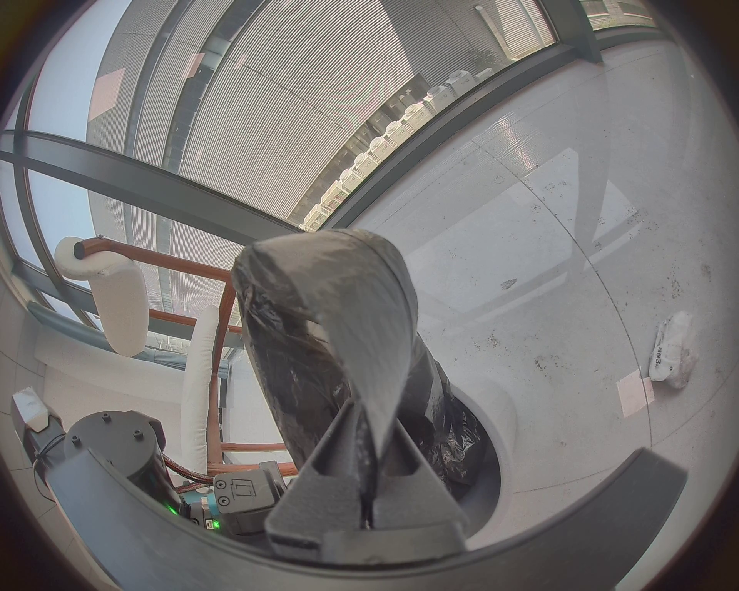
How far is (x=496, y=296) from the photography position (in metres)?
0.370

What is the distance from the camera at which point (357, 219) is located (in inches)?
32.05

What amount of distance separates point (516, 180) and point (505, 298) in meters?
0.302

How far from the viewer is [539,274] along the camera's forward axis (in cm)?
31.5

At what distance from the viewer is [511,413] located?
28.2 cm

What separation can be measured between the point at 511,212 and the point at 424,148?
375 millimetres

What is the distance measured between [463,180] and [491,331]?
0.416 m

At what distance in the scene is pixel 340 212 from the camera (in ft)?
2.703

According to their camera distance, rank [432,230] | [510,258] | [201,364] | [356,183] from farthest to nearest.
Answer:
1. [356,183]
2. [432,230]
3. [510,258]
4. [201,364]

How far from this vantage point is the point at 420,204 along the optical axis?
580mm

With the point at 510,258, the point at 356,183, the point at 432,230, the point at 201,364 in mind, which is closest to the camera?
the point at 201,364

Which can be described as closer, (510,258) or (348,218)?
(510,258)

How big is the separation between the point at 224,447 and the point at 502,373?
0.756m

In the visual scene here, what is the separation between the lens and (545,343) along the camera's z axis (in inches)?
10.96

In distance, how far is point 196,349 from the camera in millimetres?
265

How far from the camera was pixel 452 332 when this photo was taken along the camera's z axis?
41.7cm

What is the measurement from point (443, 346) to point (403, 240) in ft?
1.120

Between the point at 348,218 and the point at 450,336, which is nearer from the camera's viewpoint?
the point at 450,336

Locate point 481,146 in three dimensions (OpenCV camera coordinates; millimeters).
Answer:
(330, -438, 442)

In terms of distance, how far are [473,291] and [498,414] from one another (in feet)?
0.845

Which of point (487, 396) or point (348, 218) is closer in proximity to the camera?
point (487, 396)

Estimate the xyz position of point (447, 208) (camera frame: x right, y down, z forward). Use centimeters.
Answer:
(22.1, -24.8, 50.7)

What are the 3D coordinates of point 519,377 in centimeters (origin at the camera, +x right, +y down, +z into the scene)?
(27.6, 14.5, 29.6)
